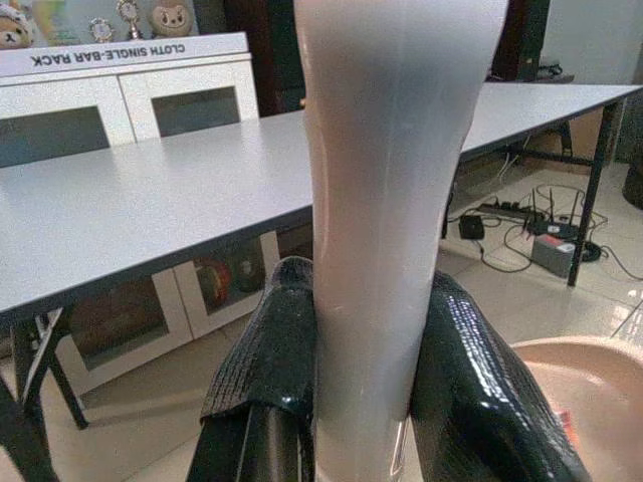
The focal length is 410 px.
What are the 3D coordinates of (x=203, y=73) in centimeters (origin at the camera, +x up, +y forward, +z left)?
(41.3, 102.0, 30.2)

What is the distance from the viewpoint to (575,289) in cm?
133.6

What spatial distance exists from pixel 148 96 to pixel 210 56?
185mm

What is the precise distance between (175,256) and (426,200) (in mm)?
433

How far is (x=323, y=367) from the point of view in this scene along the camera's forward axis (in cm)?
7.6

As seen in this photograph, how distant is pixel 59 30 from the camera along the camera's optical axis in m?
1.019

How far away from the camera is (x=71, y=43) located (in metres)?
1.031

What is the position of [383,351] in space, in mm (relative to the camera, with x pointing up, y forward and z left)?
(-19, 71, -10)

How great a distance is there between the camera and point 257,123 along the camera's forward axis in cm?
105.3

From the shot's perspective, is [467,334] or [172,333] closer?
[467,334]

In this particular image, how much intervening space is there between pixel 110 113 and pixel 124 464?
779 millimetres

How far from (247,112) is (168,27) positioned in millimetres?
362

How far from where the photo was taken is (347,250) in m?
0.063

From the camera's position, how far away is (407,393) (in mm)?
81

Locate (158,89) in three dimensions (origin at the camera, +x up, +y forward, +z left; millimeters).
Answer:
(356, 973, 395)

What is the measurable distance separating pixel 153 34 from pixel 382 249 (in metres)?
1.357

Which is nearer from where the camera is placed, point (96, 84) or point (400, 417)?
point (400, 417)

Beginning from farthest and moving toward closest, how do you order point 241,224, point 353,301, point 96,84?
1. point 96,84
2. point 241,224
3. point 353,301

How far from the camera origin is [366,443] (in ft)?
0.272

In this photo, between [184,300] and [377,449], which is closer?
[377,449]

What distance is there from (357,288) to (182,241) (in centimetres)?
43.7

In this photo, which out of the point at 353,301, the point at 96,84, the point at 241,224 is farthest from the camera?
the point at 96,84

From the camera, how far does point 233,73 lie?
3.492ft
